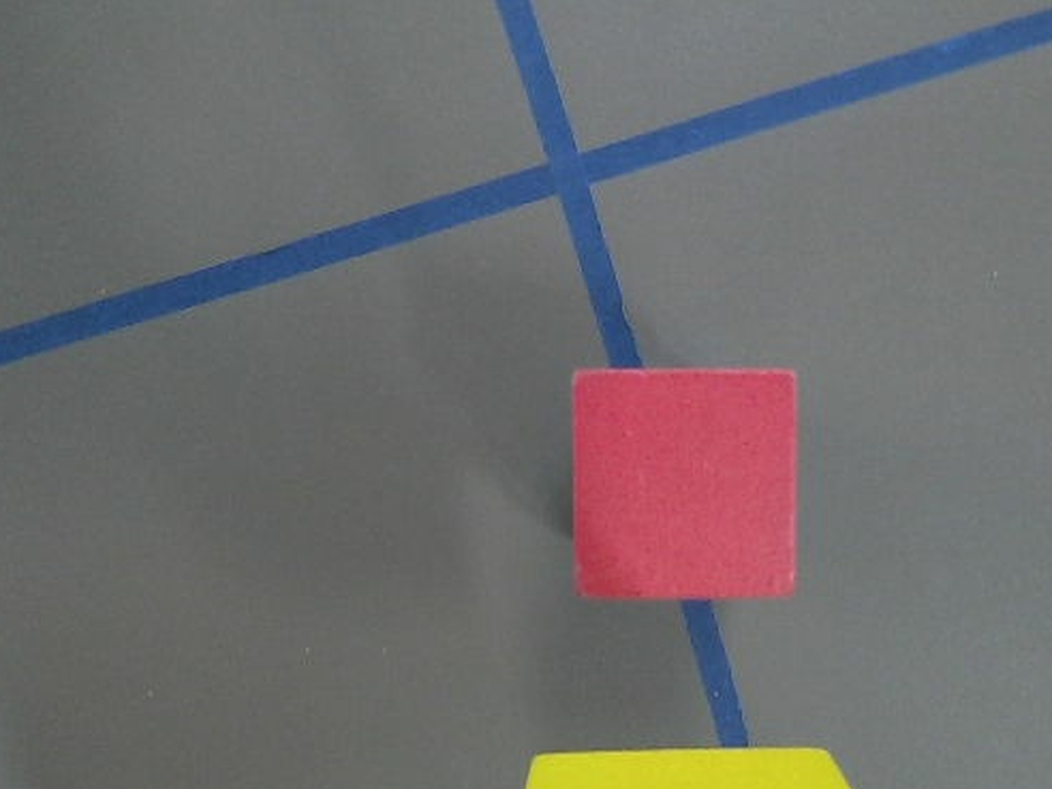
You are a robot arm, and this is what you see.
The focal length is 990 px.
Q: What gripper opening do I need for the red block?
A: 50 millimetres
Q: The red block is how far from the camera?
A: 224 millimetres
